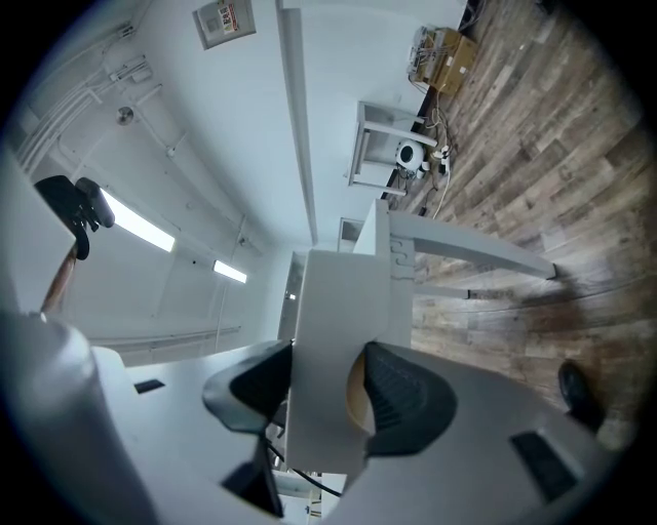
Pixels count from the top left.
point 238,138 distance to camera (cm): 152.0
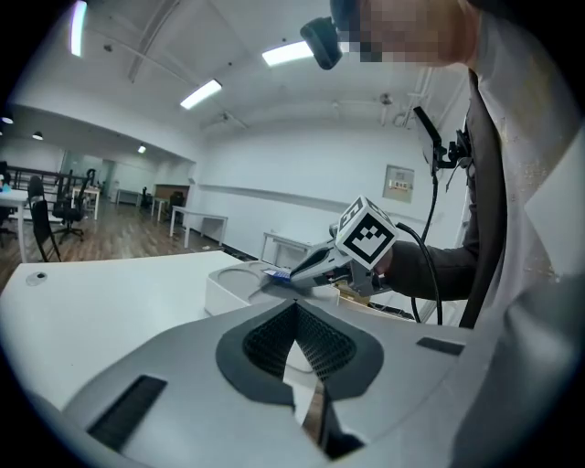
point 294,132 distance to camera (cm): 238.2
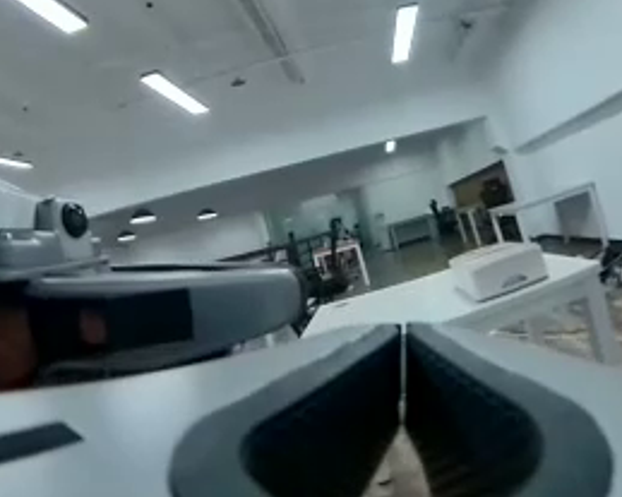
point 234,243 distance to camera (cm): 605.6
